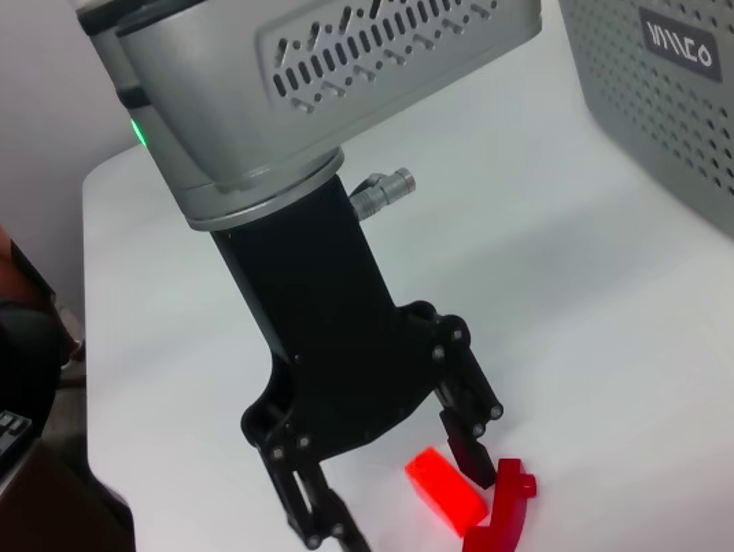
Question: Depth estimate for the spot at pixel (495, 365), please. [centimetres] Just the number.
Answer: 39.6

Question: Find the white table. Give the pixel, then the depth in centimetres. It may not be in the frame, in which case answer "absent".
Answer: (597, 293), 40.6 centimetres

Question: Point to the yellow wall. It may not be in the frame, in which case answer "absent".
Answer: absent

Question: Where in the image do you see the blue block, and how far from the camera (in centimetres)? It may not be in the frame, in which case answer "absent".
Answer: absent

